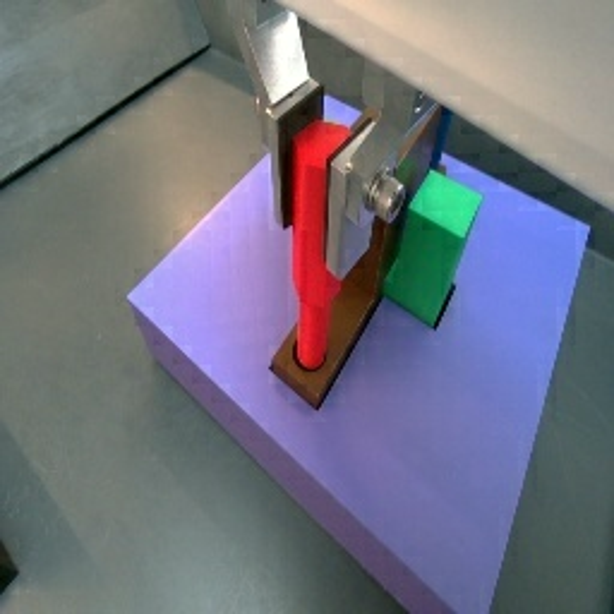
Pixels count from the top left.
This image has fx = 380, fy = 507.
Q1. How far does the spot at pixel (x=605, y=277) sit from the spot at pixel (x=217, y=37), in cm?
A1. 48.2 cm.

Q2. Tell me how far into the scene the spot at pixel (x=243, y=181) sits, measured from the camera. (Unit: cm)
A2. 29.0 cm.

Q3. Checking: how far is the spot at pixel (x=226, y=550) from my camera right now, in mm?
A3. 216 mm.

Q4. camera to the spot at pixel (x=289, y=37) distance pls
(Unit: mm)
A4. 127 mm.

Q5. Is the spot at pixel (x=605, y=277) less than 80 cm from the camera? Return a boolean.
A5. True

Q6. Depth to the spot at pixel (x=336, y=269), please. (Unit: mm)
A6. 148 mm.

